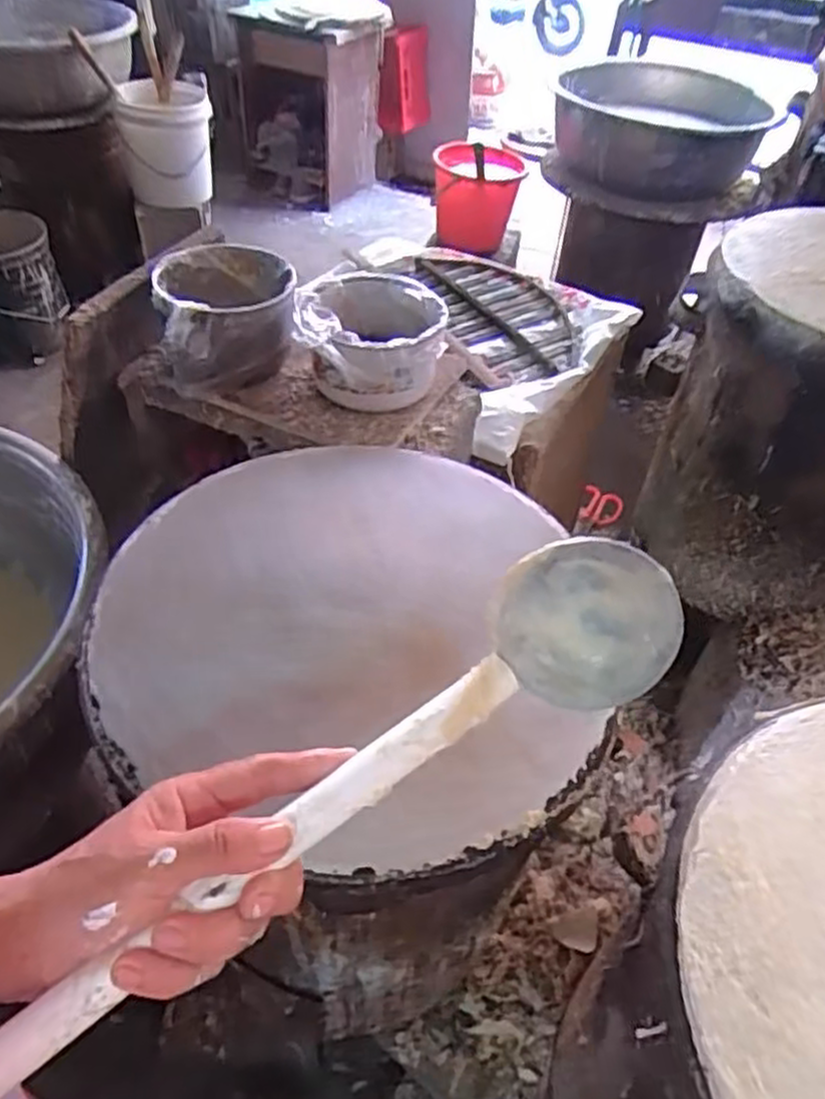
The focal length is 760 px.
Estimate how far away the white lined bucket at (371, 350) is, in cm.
82.5
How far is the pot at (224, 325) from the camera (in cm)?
83.3
